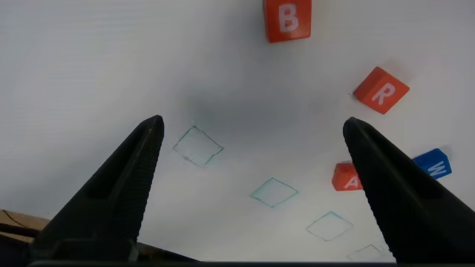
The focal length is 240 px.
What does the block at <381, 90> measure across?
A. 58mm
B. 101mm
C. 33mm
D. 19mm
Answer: C.
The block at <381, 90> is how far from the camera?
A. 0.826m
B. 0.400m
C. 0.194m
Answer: C.
